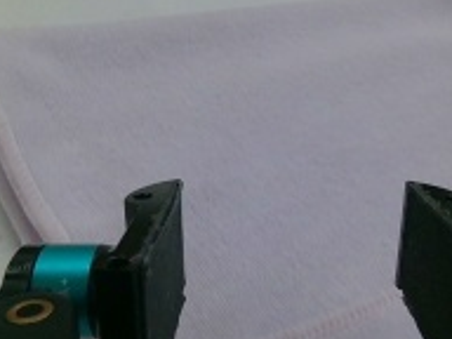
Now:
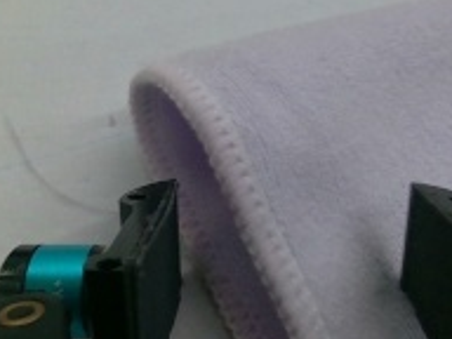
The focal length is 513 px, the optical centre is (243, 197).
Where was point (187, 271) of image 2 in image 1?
out of view
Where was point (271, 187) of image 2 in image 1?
hidden
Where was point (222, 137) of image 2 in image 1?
hidden
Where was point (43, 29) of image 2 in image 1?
out of view
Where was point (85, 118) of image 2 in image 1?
out of view
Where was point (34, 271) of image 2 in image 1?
on the gripper
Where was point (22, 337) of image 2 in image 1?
on the gripper
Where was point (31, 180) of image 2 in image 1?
out of view
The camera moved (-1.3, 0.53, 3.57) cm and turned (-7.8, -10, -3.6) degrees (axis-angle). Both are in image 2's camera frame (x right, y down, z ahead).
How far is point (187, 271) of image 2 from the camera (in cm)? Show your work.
Match in image 1: out of view, so can't triangulate
Estimated depth ~ 9.5 cm
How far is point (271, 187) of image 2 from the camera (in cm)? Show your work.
Match in image 1: hidden, so can't triangulate
Estimated depth ~ 9.4 cm
